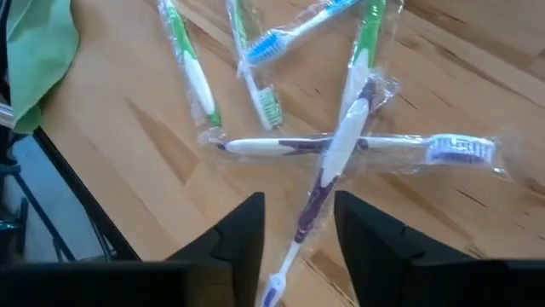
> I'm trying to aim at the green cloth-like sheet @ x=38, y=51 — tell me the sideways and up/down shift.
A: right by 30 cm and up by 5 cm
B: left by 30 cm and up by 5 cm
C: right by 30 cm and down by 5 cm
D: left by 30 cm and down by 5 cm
B
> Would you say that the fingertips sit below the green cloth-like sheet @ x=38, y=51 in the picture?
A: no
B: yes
B
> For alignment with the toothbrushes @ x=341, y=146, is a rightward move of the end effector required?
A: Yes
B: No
A
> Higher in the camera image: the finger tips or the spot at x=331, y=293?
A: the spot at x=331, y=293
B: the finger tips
B
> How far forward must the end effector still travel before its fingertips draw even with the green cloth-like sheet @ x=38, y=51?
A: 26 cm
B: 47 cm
A
